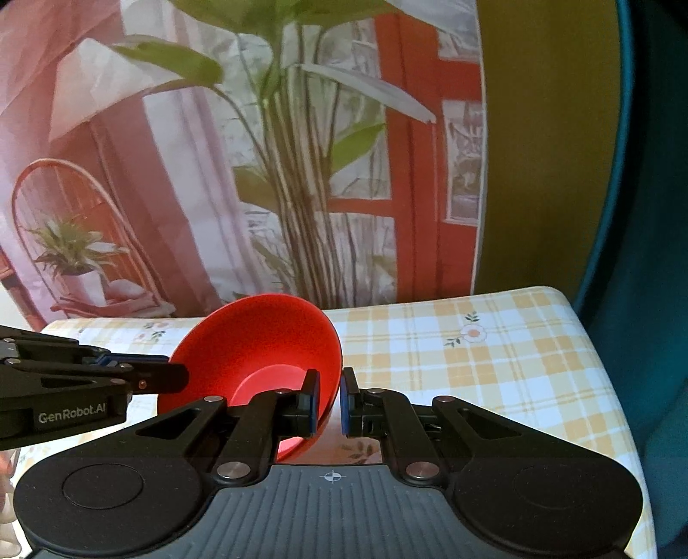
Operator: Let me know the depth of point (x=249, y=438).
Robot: 6.9 centimetres
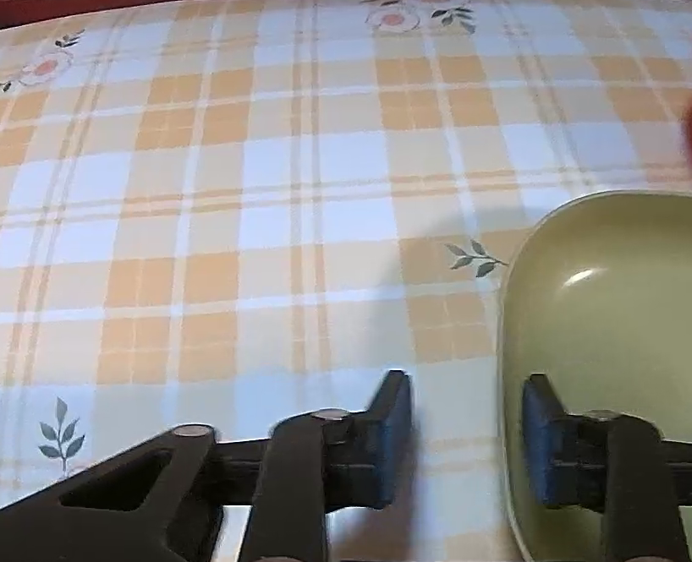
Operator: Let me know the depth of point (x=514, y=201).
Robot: 22.5 centimetres
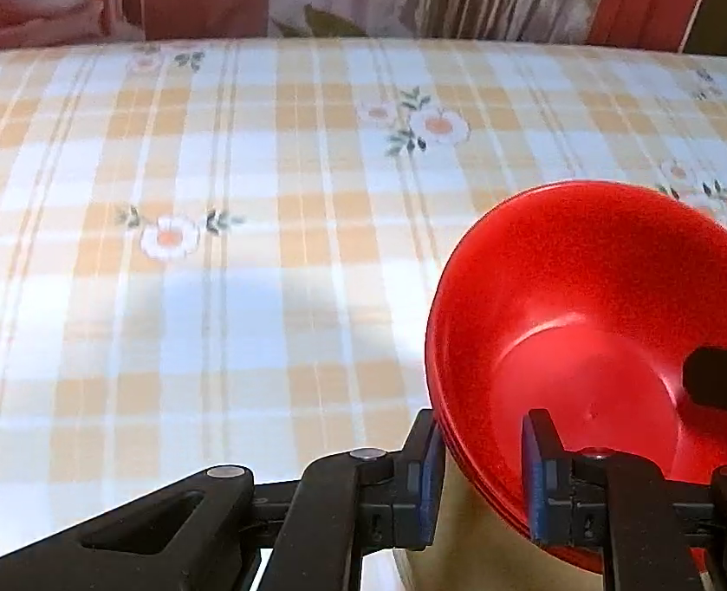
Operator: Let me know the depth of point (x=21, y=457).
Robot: 22.9 centimetres
